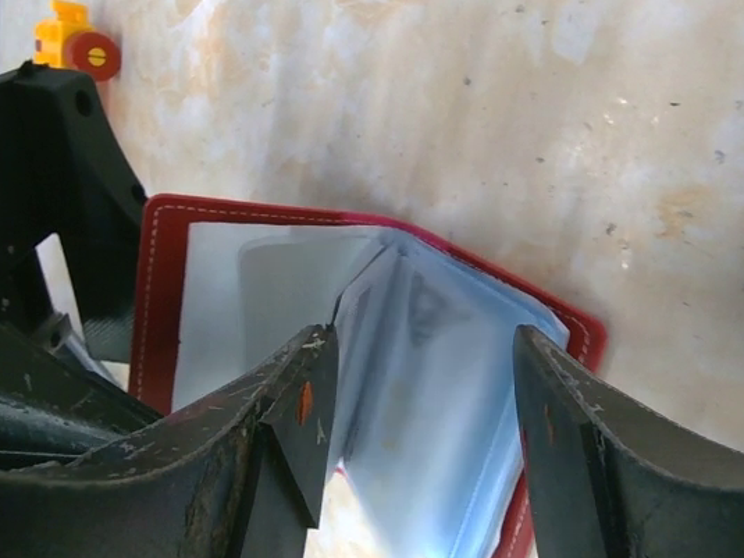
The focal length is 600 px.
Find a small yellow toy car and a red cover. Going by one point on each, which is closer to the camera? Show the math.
Small yellow toy car: at (74, 48), depth ≈ 33.1 cm
Red cover: at (173, 209), depth ≈ 17.2 cm
Depths: 17.2 < 33.1
Answer: red cover
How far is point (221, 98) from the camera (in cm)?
27.7
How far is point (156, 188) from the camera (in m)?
0.327
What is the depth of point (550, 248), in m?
0.169
